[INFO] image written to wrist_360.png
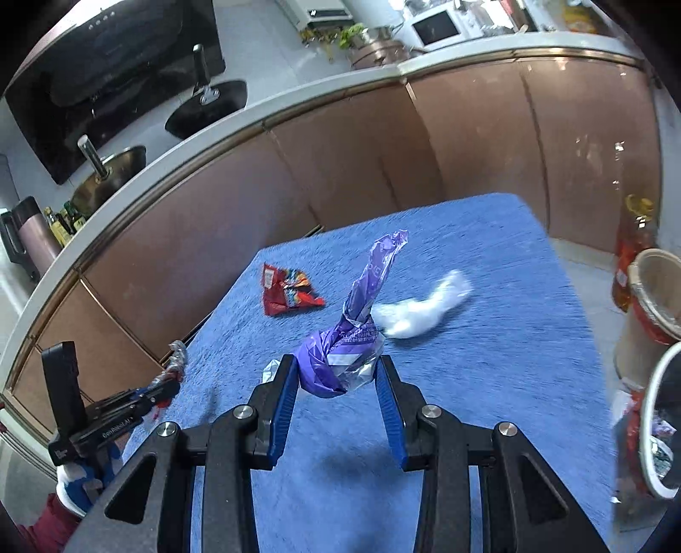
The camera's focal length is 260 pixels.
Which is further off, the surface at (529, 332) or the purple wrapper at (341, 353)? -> surface at (529, 332)
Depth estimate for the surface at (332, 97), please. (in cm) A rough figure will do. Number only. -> 59
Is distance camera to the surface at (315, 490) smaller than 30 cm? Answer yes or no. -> yes
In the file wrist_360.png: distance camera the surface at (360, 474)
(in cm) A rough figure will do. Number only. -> 16
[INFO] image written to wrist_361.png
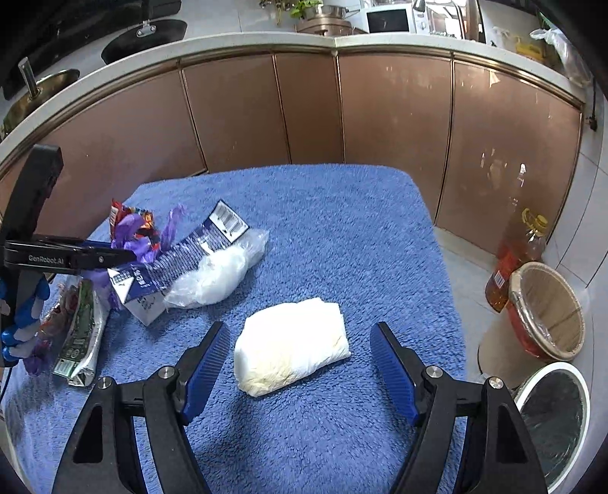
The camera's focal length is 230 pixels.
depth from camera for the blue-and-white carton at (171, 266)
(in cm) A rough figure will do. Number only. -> 17
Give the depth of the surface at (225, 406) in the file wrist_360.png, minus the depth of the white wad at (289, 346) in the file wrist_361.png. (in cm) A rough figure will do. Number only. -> 15
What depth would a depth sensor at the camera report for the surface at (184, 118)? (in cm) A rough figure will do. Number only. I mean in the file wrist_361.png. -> 44
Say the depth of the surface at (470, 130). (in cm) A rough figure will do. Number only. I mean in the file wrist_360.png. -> 68
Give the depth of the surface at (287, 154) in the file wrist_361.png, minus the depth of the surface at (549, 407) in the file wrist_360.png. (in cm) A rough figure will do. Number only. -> 61
